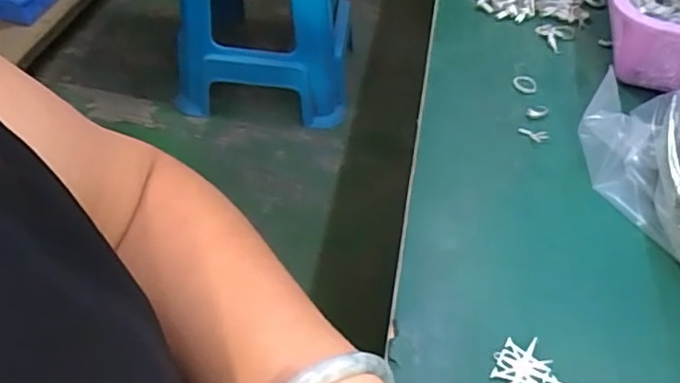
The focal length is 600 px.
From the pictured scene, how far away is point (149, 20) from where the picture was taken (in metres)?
1.675

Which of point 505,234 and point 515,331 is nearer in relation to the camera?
point 515,331

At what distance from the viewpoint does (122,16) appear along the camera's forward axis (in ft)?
5.754

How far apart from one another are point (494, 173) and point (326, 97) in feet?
3.440

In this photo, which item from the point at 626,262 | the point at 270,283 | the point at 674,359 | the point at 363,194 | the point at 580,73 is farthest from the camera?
the point at 363,194

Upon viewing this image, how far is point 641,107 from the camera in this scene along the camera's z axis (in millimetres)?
473

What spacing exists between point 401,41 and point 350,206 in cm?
56.9

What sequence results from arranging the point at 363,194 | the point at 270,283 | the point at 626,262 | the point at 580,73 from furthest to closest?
the point at 363,194 → the point at 580,73 → the point at 626,262 → the point at 270,283

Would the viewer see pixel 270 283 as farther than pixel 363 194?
No

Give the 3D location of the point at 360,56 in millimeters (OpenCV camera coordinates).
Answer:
(59, -383, 1717)

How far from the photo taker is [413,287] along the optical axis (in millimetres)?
376

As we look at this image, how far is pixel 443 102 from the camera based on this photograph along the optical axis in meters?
0.488

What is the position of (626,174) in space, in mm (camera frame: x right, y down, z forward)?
(215, -13, 437)

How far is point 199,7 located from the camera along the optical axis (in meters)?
1.335

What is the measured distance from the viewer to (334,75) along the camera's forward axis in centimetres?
142.9

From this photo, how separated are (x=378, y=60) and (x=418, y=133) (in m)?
1.245

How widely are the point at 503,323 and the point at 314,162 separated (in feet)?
3.530

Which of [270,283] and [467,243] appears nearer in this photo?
[270,283]

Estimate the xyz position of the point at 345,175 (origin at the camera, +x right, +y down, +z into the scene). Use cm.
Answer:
(1.4, -3.6, 138.3)

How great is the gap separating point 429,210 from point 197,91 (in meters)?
1.136

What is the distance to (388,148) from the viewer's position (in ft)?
4.556

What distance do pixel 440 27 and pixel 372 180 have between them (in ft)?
2.594

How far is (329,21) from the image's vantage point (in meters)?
1.344
